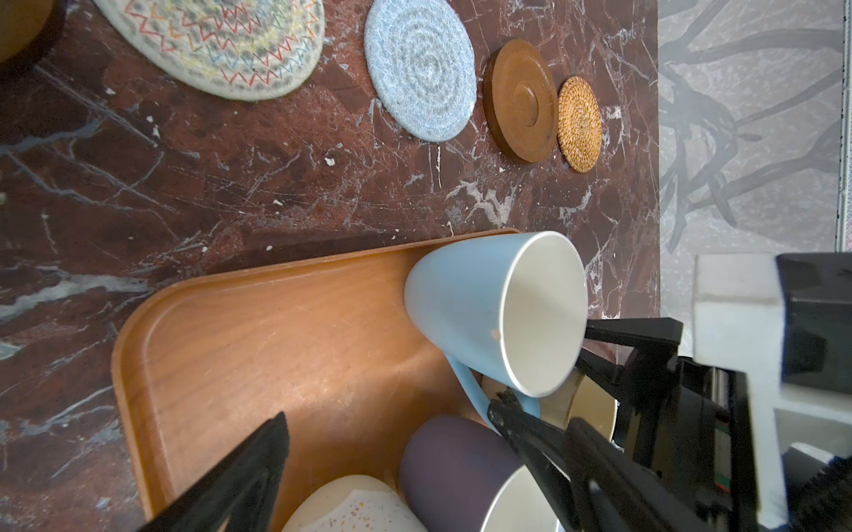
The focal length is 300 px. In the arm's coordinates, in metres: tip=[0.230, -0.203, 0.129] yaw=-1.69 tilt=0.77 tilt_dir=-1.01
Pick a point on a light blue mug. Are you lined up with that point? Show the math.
Light blue mug: pixel (495, 292)
Spot straight below the gripper: (309, 350)
Offset right in the picture ≈ 0.056 m
Offset up in the picture ≈ 0.038 m
Picture right, in the arm's axes = (cos(yaw), sin(yaw)) = (cos(-1.69), sin(-1.69)) = (-0.119, -0.993)
Picture up, in the arm's axes = (-sin(yaw), cos(yaw)) = (0.993, -0.119)
Move = offset right × picture right + offset up × picture up = 0.056 × (-0.119, -0.993) + 0.038 × (0.993, -0.119) = (0.031, -0.060) m
New position = tip + move = (0.230, -0.203) + (0.031, -0.060) = (0.261, -0.263) m
Length of the move = √(0.031² + (-0.060)²) = 0.068 m
Lined up (within 0.02 m)? 0.068 ≥ 0.02, so no
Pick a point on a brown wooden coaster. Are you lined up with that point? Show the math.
Brown wooden coaster: pixel (519, 89)
Spot straight below the gripper: (309, 350)
Offset right in the picture ≈ 0.201 m
Offset up in the picture ≈ 0.211 m
Picture right, in the arm's axes = (cos(yaw), sin(yaw)) = (cos(-1.69), sin(-1.69)) = (-0.119, -0.993)
Picture up, in the arm's axes = (-sin(yaw), cos(yaw)) = (0.993, -0.119)
Move = offset right × picture right + offset up × picture up = 0.201 × (-0.119, -0.993) + 0.211 × (0.993, -0.119) = (0.186, -0.225) m
New position = tip + move = (0.230, -0.203) + (0.186, -0.225) = (0.416, -0.428) m
Length of the move = √(0.186² + (-0.225)²) = 0.292 m
Lined up (within 0.02 m)? 0.292 ≥ 0.02, so no
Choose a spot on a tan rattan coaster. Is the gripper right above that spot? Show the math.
Tan rattan coaster: pixel (581, 135)
Spot straight below the gripper: (309, 350)
Offset right in the picture ≈ 0.328 m
Offset up in the picture ≈ 0.197 m
Picture right, in the arm's axes = (cos(yaw), sin(yaw)) = (cos(-1.69), sin(-1.69)) = (-0.119, -0.993)
Picture up, in the arm's axes = (-sin(yaw), cos(yaw)) = (0.993, -0.119)
Move = offset right × picture right + offset up × picture up = 0.328 × (-0.119, -0.993) + 0.197 × (0.993, -0.119) = (0.157, -0.349) m
New position = tip + move = (0.230, -0.203) + (0.157, -0.349) = (0.387, -0.552) m
Length of the move = √(0.157² + (-0.349)²) = 0.383 m
Lined up (within 0.02 m)? 0.383 ≥ 0.02, so no
